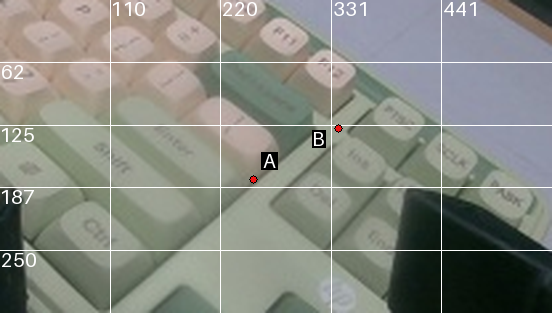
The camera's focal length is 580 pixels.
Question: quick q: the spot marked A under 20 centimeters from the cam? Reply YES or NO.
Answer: YES

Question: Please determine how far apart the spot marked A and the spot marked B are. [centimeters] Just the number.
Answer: 4

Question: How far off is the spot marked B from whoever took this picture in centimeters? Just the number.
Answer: 19

